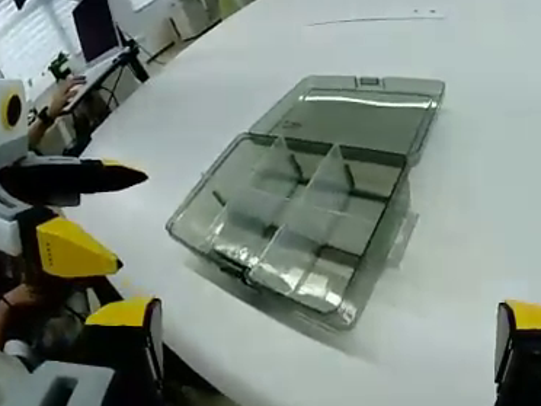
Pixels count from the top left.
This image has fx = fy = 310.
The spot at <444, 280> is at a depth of 17.1 cm.
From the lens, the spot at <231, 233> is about 22.9 cm away.
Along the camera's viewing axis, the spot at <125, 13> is 353.9 cm out.
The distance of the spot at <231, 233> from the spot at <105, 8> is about 85.0 cm.
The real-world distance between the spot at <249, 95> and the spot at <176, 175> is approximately 16.4 cm.
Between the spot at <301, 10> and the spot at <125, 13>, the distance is 431.2 cm.
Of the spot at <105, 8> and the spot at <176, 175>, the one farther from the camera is the spot at <105, 8>.
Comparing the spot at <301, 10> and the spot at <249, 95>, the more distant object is the spot at <301, 10>.
